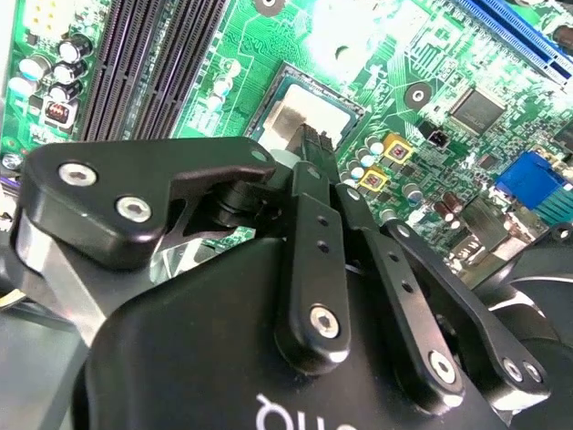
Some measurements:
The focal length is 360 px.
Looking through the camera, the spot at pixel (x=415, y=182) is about 19 centimetres away.
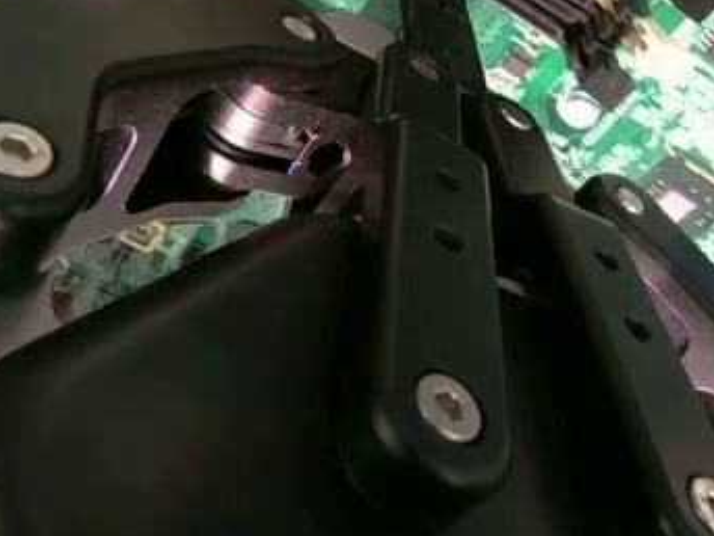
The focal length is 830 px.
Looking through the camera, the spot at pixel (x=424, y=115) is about 11 centimetres away.
